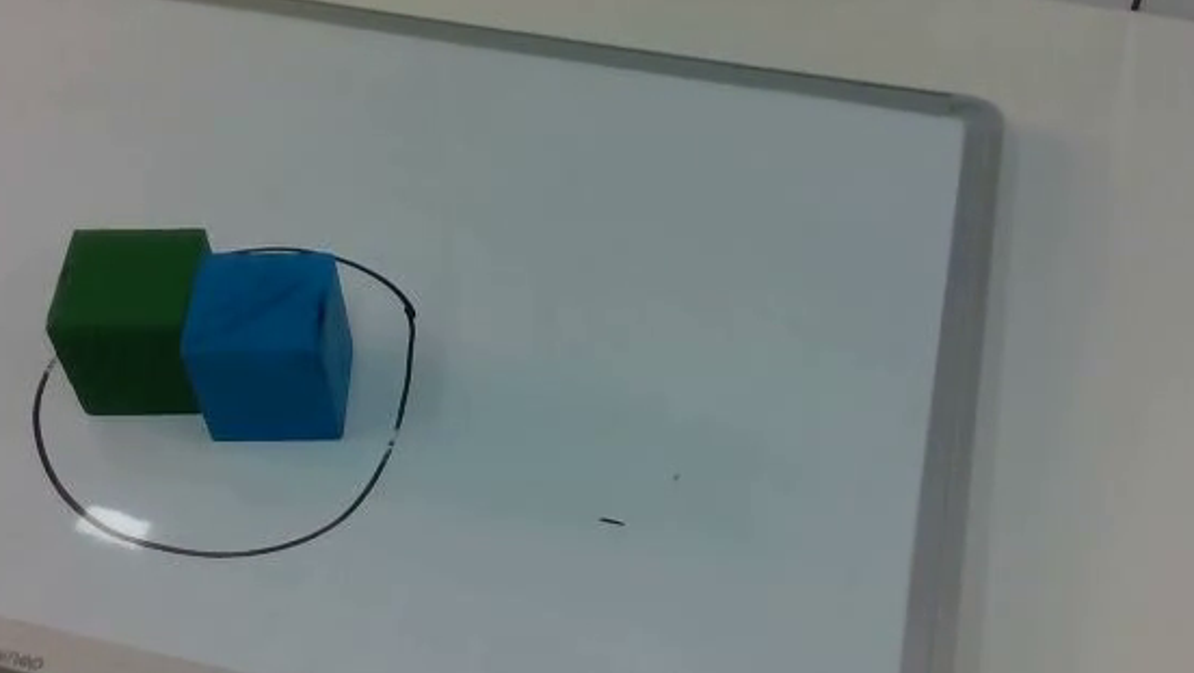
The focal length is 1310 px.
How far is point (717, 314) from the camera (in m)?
0.52
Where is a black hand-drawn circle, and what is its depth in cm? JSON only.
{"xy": [409, 308], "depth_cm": 52.9}
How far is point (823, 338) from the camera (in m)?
0.52
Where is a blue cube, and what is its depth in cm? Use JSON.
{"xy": [264, 340], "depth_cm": 44.5}
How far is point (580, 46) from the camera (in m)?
0.65
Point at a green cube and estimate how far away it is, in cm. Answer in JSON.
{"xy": [120, 301], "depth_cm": 45.9}
